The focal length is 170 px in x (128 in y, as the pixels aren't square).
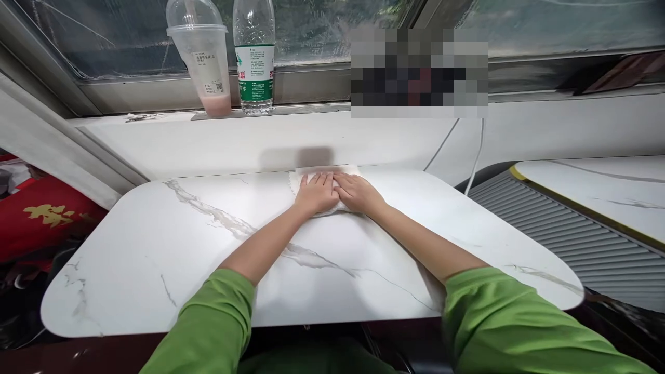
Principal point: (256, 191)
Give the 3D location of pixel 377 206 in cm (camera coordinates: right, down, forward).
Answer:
(22.4, 3.7, 30.8)

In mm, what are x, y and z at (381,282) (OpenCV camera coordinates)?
(189, 183, 251)

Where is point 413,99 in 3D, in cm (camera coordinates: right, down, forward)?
(28.8, -22.2, 30.5)

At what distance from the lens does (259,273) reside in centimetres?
22.3

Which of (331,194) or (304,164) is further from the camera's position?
(304,164)

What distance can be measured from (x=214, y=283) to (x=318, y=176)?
1.148 feet

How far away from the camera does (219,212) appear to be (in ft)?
1.217

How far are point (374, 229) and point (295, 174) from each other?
229 mm

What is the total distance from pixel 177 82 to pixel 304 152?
0.359 m

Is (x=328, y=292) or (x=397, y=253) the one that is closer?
(x=328, y=292)

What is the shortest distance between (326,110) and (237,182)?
292 millimetres

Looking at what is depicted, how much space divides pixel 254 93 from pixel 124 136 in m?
0.312

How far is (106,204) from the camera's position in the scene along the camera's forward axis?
406 millimetres

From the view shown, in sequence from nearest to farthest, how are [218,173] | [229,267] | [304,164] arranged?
[229,267]
[304,164]
[218,173]

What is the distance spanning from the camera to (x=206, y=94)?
0.990 feet

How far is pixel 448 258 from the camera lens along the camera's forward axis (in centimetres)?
22.1

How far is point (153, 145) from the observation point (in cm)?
39.9

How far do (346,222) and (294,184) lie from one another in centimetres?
15.7

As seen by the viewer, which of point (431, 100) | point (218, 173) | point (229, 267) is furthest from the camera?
point (218, 173)

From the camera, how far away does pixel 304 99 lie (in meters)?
0.407

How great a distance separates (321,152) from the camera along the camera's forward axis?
0.436 m

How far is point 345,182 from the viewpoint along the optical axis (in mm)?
368

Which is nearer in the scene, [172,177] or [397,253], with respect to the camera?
[397,253]
